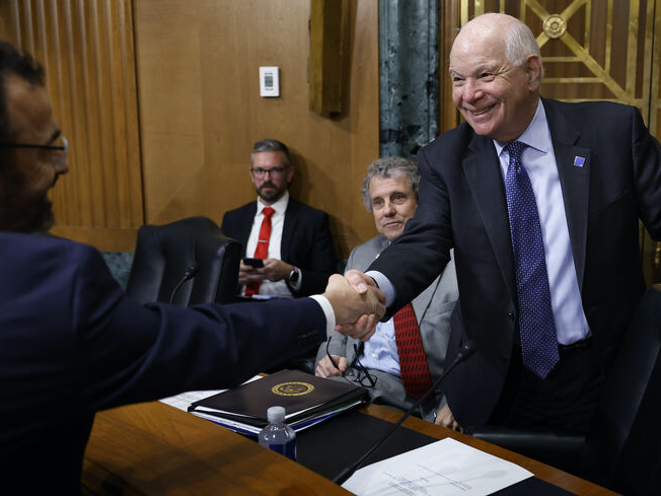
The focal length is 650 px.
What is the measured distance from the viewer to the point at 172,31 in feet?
12.6

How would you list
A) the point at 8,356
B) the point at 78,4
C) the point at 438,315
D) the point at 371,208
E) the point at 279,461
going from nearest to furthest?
the point at 8,356 → the point at 279,461 → the point at 438,315 → the point at 371,208 → the point at 78,4

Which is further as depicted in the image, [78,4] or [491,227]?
[78,4]

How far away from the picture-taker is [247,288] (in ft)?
11.0

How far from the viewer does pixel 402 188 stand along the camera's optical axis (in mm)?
2693

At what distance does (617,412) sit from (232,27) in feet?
9.92

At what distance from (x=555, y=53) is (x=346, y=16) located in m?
1.05

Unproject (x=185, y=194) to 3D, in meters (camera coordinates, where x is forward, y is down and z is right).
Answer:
(4.00, -0.33, -0.88)

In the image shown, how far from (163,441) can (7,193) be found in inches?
20.5

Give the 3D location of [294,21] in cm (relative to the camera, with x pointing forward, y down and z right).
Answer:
(350, -121, -19)

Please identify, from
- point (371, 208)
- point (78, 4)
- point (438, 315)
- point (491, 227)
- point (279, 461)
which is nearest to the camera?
point (279, 461)

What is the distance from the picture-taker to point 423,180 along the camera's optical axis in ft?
6.42

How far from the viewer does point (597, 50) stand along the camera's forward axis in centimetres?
294

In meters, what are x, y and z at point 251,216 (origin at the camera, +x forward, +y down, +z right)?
(3.58, -0.17, -0.43)

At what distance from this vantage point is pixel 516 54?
1.71m

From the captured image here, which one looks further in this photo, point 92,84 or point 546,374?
point 92,84

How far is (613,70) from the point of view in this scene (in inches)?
115

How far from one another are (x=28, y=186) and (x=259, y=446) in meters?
0.56

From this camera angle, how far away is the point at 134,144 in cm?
408

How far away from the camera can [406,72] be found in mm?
3194

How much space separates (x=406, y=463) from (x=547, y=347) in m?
0.68

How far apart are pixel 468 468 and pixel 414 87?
2.31 m

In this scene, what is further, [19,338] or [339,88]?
[339,88]
